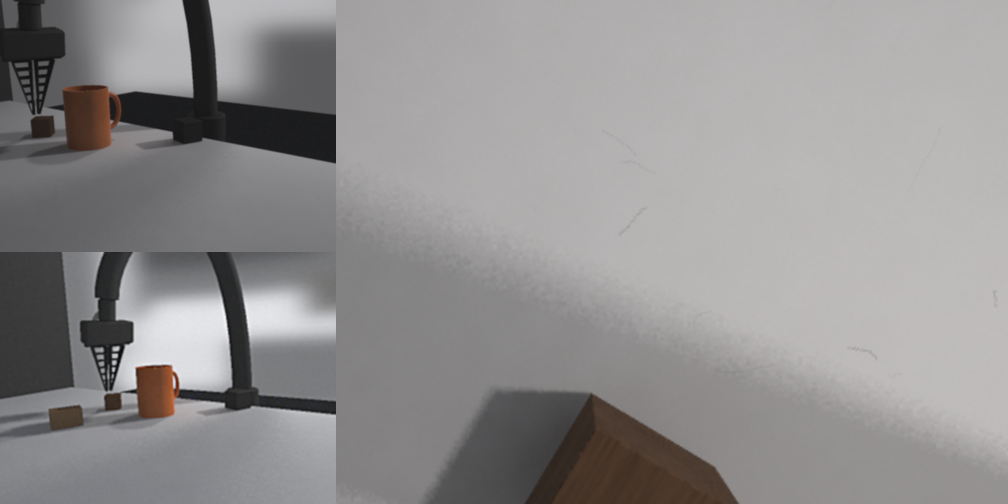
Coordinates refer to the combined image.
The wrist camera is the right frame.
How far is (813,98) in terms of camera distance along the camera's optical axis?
19.9cm

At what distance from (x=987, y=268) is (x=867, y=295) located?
1.31 inches

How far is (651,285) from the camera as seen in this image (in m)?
0.19

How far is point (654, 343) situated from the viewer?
19.4cm

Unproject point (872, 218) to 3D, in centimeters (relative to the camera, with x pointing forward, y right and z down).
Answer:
(20.2, 5.3, -0.9)

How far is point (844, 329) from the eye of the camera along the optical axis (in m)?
0.20

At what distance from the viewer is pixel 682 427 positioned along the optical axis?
0.20 m

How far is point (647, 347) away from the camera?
0.635 ft

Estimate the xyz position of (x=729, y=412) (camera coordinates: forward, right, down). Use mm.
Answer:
(196, 15, 43)

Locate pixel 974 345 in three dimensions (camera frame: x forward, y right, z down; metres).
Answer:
(0.205, 0.080, 0.025)

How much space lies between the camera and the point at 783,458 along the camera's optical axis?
198 millimetres

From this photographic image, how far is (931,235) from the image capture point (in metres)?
0.20

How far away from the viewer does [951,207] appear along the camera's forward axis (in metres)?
0.20
